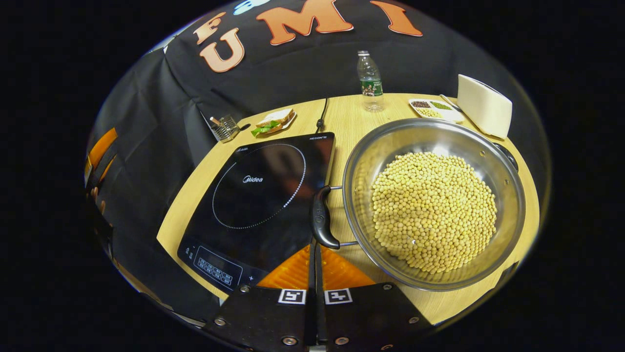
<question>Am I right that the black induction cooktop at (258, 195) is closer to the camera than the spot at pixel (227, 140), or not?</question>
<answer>yes</answer>
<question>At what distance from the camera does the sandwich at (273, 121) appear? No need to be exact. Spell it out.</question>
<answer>forty-three centimetres</answer>
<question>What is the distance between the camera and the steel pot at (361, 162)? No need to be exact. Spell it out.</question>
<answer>twenty-one centimetres</answer>
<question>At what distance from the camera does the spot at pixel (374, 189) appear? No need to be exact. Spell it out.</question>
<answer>twenty-two centimetres</answer>
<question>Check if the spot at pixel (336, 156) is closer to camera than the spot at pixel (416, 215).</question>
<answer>no</answer>
